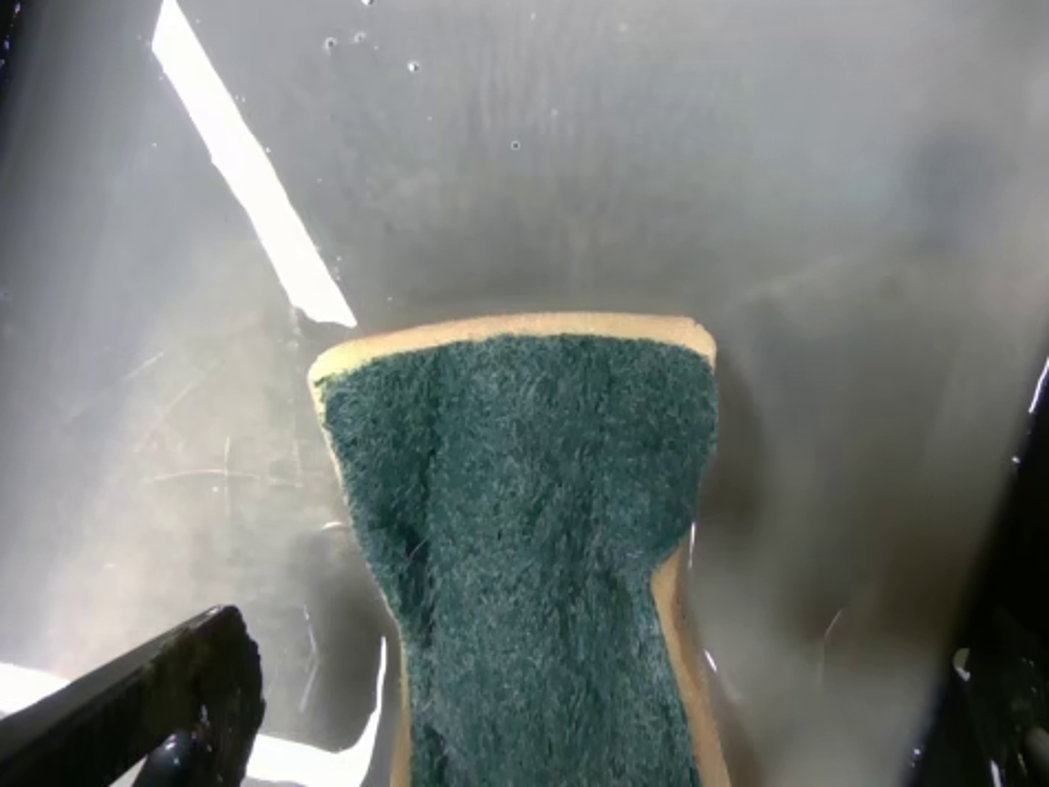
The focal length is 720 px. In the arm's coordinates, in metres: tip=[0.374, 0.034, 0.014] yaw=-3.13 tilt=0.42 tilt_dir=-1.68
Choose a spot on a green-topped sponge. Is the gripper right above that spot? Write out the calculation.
Green-topped sponge: pixel (514, 547)
Going straight down, the gripper lands at: (606, 644)
Error right in the picture ≈ -0.012 m
Error up in the picture ≈ 0.014 m
Picture right, in the arm's axes = (cos(yaw), sin(yaw)) = (cos(-3.13), sin(-3.13)) = (-1.000, -0.012)
Picture up, in the arm's axes = (-sin(yaw), cos(yaw)) = (0.012, -1.000)
Move = error right * picture right + error up * picture up = -0.012 * (-1.000, -0.012) + 0.014 * (0.012, -1.000) = (0.012, -0.014) m
Goal = tip + move = (0.374, 0.034) + (0.012, -0.014) = (0.386, 0.020) m
Distance to move = sqrt(0.012^2 + (-0.014)^2) = 0.018 m
Lined up (within 0.02 m)? 0.018 < 0.02, so yes
